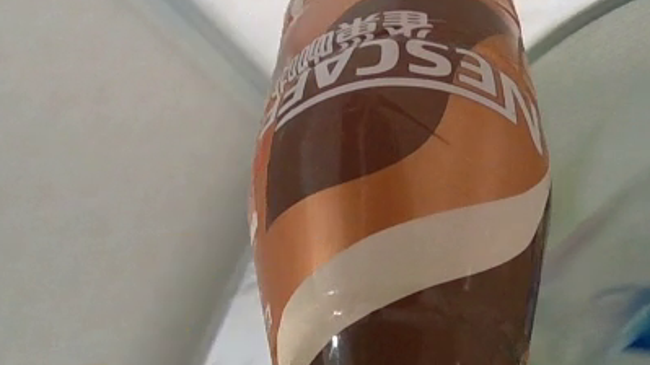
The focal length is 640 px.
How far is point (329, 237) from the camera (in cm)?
9.1
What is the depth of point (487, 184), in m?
0.096
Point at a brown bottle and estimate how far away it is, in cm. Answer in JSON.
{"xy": [403, 228], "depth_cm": 8.9}
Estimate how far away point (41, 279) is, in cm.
67.7
